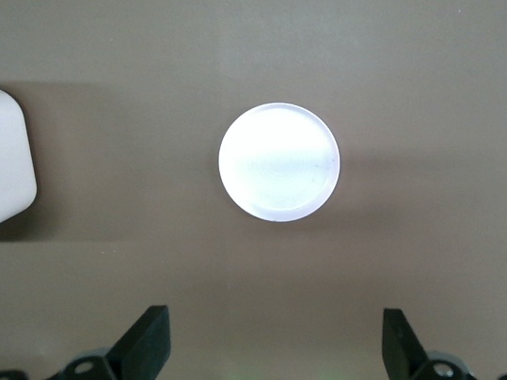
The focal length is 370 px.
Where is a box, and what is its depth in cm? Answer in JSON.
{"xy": [14, 159], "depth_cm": 52.4}
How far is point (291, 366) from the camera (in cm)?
66.8
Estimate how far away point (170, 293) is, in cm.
63.4
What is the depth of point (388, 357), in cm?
13.9
